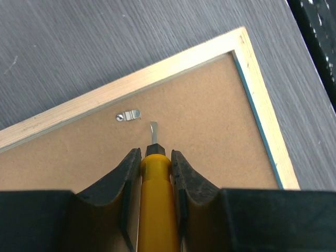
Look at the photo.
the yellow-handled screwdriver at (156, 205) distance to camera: 9.8 cm
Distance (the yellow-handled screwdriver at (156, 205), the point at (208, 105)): 12.6 cm
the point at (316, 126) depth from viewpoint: 22.4 cm
